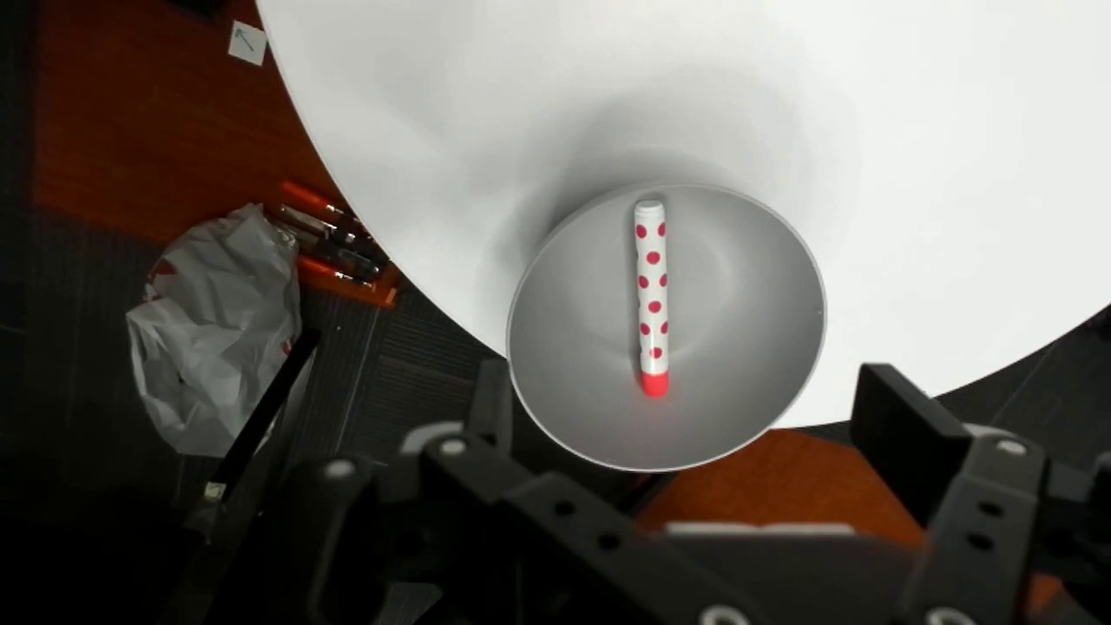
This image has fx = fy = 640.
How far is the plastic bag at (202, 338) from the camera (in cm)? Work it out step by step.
Physical size ~ 34.7 cm
Opposite edges: (152, 420), (273, 226)
Size in pixels = sqrt((273 - 152)**2 + (420 - 226)**2) = 229 px
Distance = focal length * physical size / size in pixels = 640 * 34.7 / 229 = 97.0 cm
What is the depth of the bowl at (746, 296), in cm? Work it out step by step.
Physical size ~ 16.4 cm
Opposite edges: (666, 184), (666, 470)
Size in pixels = 470 - 184 = 286 px
Distance = focal length * physical size / size in pixels = 640 * 16.4 / 286 = 36.7 cm
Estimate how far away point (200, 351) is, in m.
0.90
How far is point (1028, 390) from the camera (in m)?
1.39
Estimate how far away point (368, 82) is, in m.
0.33
